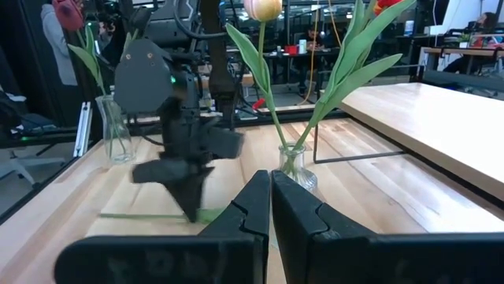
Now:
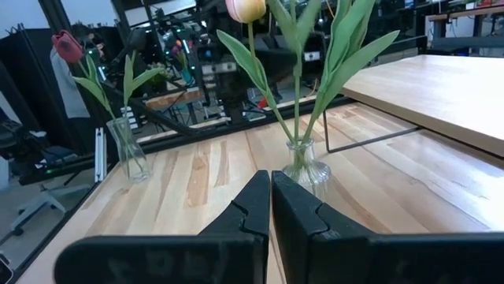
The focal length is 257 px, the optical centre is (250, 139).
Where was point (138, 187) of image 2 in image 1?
[118, 168]
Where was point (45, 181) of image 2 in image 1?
[17, 148]
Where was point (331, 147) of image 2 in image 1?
[317, 158]
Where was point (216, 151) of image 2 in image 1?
hidden
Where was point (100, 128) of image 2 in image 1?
[87, 103]
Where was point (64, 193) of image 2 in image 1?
[36, 164]
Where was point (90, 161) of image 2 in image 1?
[69, 134]
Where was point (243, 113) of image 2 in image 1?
[236, 111]
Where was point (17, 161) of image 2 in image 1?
out of view
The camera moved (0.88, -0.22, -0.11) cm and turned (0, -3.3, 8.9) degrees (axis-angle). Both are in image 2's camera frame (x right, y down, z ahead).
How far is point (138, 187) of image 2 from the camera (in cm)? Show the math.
In image 1: (118, 168)
Lens distortion: small
Corrected for the turn = (118, 168) rotated by (0, 3.3, -8.9) degrees = (142, 186)
Shift in x = 142 - 138 = 4 px, too small to triangulate
Depth: about 54.6 cm
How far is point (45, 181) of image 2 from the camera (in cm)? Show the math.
In image 1: (17, 148)
Lens distortion: small
Corrected for the turn = (17, 148) rotated by (0, 3.3, -8.9) degrees = (47, 181)
Shift in x = 47 - 45 = 2 px, too small to triangulate
Depth: about 72.6 cm
